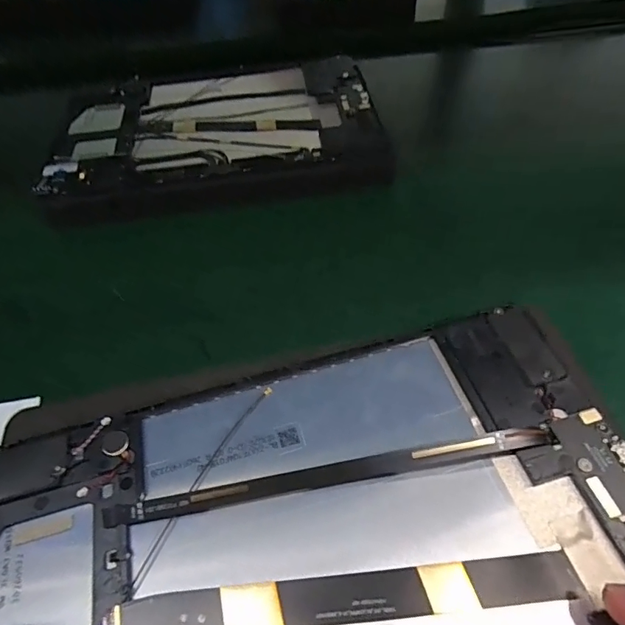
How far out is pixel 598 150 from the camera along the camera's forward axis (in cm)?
57.9

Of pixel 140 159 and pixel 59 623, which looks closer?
pixel 59 623

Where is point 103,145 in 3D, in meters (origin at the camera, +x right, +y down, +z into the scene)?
(-0.157, -0.126, 0.337)

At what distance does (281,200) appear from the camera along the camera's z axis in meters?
0.302

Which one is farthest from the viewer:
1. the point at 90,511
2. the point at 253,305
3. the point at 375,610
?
the point at 253,305

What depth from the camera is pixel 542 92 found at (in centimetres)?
60.6

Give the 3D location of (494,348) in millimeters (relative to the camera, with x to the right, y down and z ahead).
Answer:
(78, 16, 191)

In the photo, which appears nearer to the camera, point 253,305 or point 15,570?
point 15,570

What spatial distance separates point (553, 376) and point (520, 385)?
0.045 ft

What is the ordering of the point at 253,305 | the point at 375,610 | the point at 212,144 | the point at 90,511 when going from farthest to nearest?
1. the point at 212,144
2. the point at 253,305
3. the point at 90,511
4. the point at 375,610

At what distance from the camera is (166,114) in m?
0.358

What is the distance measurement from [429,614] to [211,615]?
69mm

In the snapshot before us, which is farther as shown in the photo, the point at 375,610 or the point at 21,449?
the point at 21,449

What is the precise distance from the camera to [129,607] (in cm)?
14.4

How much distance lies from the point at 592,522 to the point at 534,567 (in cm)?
2.6

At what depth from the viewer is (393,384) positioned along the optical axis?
18.9 cm

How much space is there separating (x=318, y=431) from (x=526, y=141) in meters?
0.596

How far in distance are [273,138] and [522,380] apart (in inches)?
9.49

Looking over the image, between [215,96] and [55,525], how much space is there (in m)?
0.331

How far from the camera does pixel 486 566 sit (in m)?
0.148

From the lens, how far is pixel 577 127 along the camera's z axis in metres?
0.591

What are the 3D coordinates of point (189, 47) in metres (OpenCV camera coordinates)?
(-0.154, -0.333, 0.562)

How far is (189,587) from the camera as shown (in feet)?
0.486
